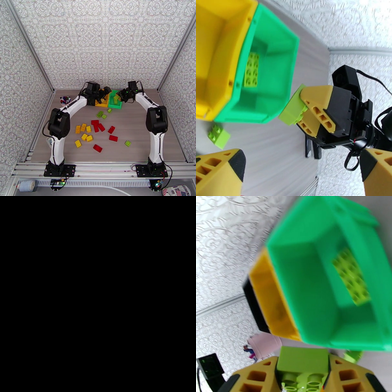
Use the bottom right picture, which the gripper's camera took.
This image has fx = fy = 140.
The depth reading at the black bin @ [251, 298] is 37.3 cm.
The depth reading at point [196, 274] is 32.9 cm.
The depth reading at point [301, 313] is 16.8 cm.
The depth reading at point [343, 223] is 7.5 cm.
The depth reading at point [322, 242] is 18.8 cm.
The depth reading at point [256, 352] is 44.2 cm.
